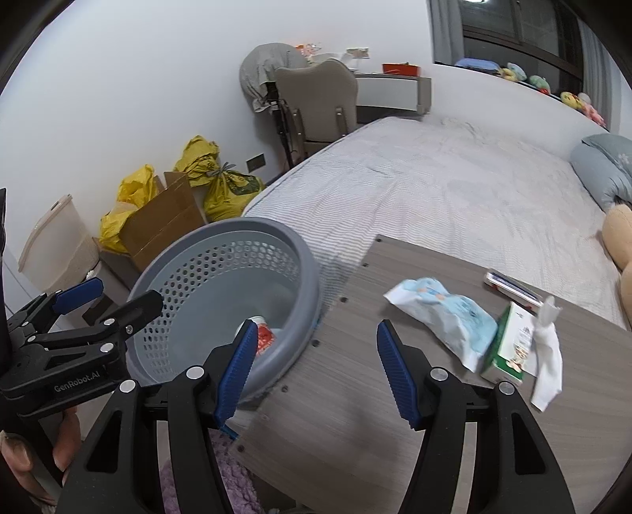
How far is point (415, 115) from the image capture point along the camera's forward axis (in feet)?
3.75

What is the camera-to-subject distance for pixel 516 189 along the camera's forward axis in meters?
0.55

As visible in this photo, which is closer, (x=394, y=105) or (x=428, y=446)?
(x=428, y=446)

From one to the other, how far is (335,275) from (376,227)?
0.424 ft

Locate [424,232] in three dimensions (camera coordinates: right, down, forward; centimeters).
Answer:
(21.4, -7.4, 44.8)

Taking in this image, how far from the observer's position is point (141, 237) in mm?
769

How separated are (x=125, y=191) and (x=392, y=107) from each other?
1379mm

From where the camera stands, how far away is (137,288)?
0.27 meters

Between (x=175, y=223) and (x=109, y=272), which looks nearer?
(x=109, y=272)

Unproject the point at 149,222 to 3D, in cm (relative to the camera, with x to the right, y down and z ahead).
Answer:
(-65.9, -18.8, 78.0)

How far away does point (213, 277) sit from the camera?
382mm

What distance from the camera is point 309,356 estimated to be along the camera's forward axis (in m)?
0.22

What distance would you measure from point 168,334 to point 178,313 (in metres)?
0.04

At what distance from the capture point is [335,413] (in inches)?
6.95

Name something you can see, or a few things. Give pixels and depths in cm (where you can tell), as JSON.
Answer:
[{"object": "crumpled blue-white wrapper", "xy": [446, 316], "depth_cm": 18.5}, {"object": "green-white carton", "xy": [510, 348], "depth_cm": 15.7}, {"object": "basket", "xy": [253, 225], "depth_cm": 32.6}, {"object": "white tissue", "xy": [547, 356]}, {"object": "table", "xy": [356, 395], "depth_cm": 18.5}, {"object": "flat pack", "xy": [512, 289], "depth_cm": 21.1}]

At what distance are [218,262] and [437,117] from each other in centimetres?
150.2

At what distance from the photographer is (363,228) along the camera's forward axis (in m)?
0.48
